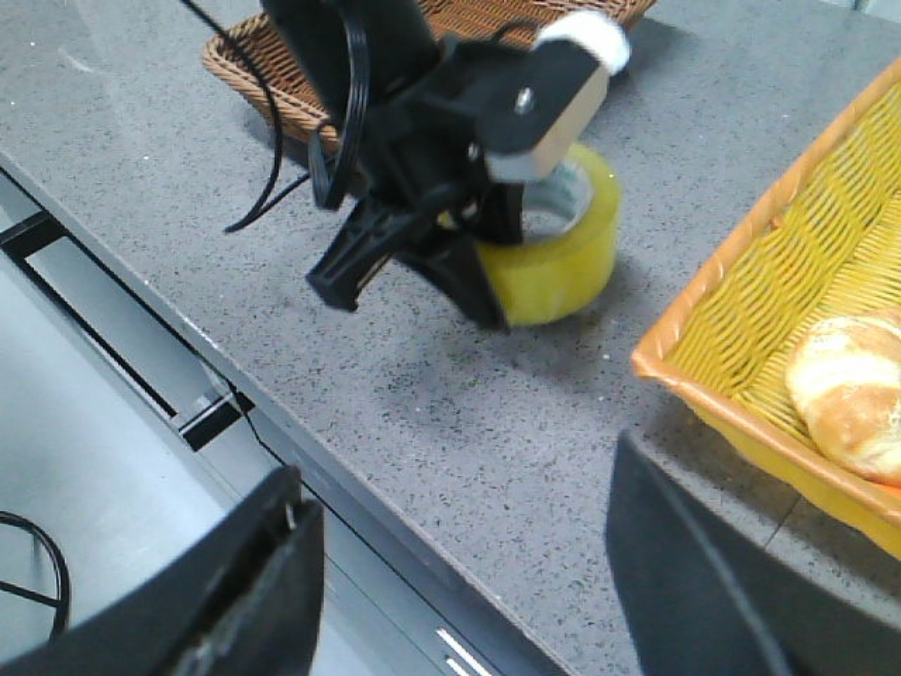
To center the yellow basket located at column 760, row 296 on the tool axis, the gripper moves 16.3 centimetres right and 4.7 centimetres down.
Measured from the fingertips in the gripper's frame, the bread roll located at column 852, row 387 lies 17.6 centimetres right, 6.6 centimetres down and 18.4 centimetres forward.
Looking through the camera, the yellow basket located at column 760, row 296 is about 37.1 centimetres away.
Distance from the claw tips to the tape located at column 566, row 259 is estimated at 24.7 centimetres.
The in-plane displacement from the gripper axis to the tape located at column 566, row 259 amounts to 5.6 centimetres right and 2.2 centimetres down.
